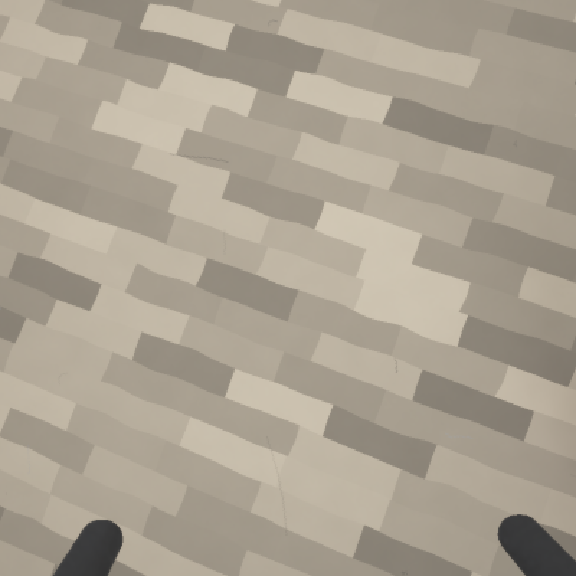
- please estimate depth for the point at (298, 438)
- 28.9 cm
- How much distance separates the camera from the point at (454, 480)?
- 27.8 cm
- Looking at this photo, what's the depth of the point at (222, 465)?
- 29.2 cm
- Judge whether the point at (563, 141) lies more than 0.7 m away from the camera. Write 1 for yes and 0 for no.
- 0
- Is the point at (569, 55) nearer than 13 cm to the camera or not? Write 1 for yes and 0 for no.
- 0
